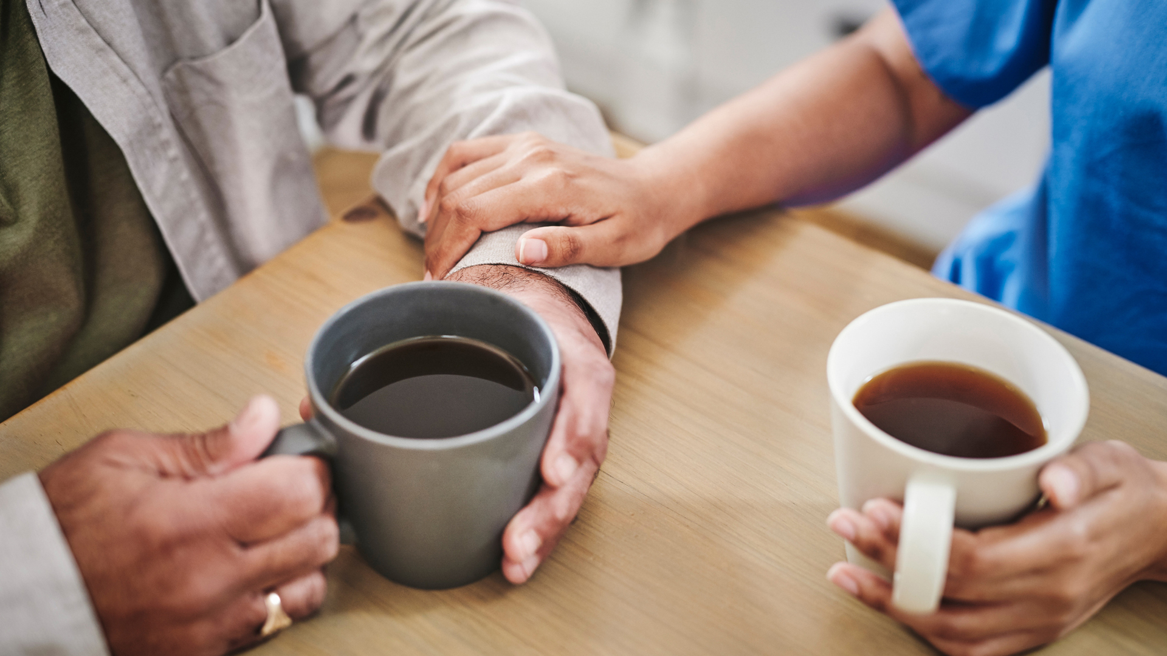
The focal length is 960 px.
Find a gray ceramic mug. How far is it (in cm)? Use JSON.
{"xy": [428, 477], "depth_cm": 30.9}
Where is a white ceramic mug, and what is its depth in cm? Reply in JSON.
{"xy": [936, 472], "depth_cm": 31.1}
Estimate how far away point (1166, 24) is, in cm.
46.0
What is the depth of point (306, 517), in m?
0.322
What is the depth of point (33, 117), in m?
0.461
